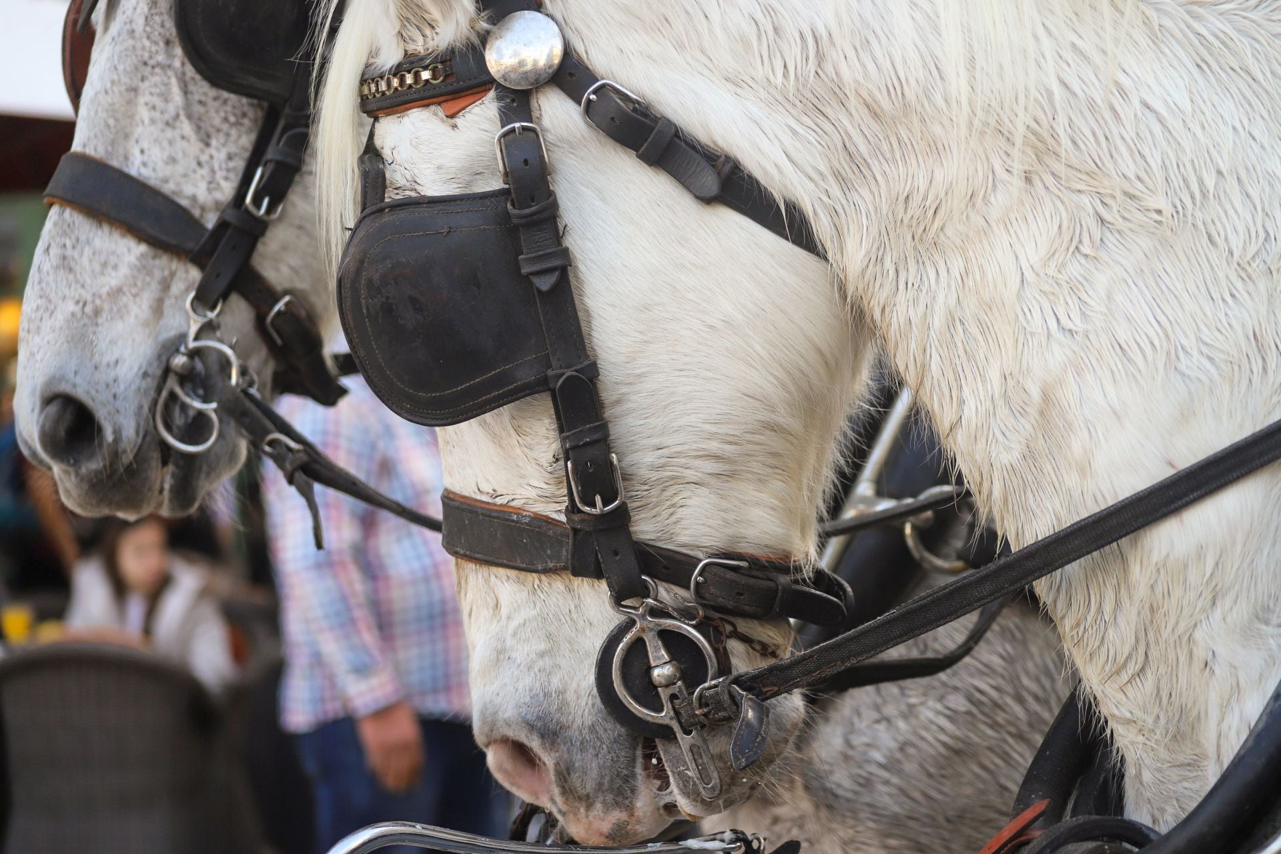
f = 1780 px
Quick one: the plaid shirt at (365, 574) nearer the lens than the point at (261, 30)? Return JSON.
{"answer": false}
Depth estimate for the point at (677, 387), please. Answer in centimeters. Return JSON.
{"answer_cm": 131.2}
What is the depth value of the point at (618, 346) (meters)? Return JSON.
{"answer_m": 1.309}
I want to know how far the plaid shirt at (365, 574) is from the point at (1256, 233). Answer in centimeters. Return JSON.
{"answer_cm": 167.8}
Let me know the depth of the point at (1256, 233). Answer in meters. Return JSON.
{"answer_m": 1.196}
